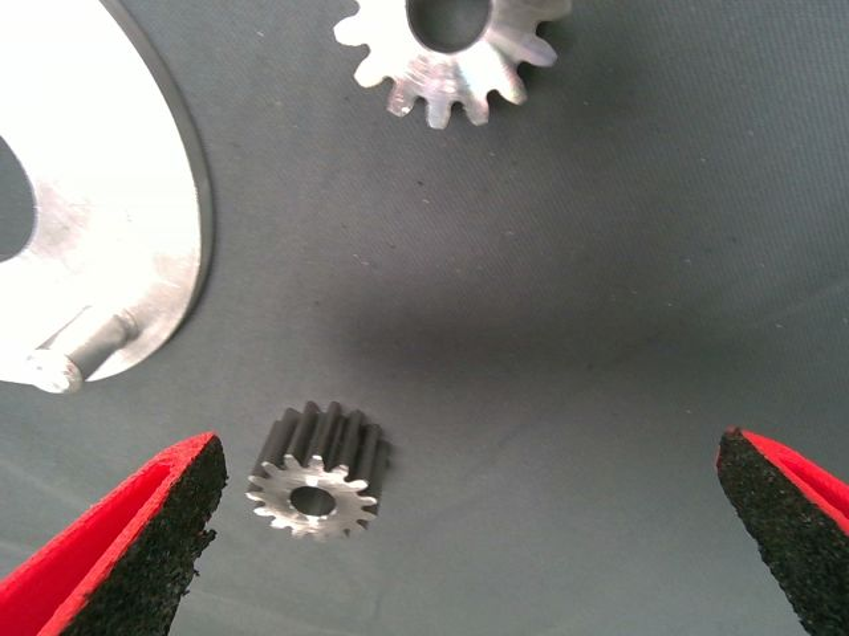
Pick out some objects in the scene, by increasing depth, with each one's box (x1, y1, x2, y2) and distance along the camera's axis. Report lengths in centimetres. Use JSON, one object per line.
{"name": "silver metal gear", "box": [334, 0, 572, 129], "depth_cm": 8.8}
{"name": "round metal plate", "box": [0, 0, 211, 384], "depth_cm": 11.9}
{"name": "small metal gear", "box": [245, 403, 389, 541], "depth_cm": 15.4}

